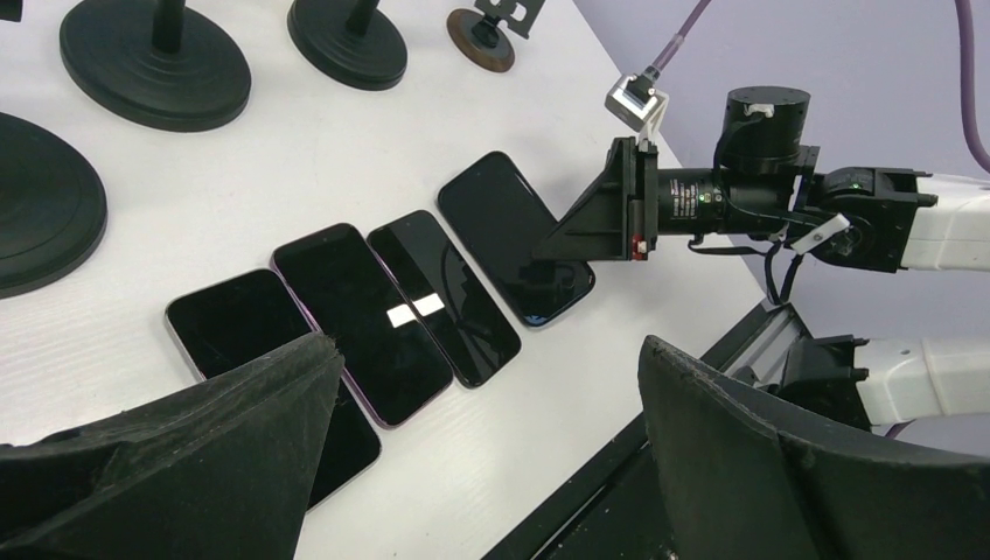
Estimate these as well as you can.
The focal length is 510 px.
Moving sideways at a steady speed, the phone stand at <155, 63> would exit the picture slowest by heading which way, left or right?
Right

Is the dark phone at <332, 271> less or more of a hazard to an arm working on the right side of the view than to one on the left?
Less

If the camera had to face away from the phone stand at <155, 63>, which way would it rotate, right or left?
Right

